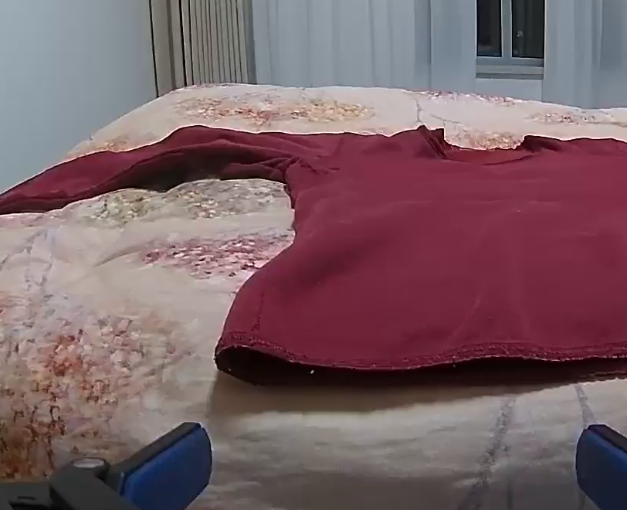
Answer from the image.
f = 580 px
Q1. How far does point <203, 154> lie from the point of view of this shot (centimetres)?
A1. 56.1 cm.

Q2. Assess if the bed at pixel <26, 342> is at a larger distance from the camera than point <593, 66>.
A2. No.

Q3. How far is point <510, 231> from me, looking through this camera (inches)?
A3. 14.0 in.

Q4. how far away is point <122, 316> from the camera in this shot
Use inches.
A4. 11.3 in.

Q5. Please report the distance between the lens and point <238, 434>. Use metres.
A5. 0.229 m.

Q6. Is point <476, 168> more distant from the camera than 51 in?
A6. No.

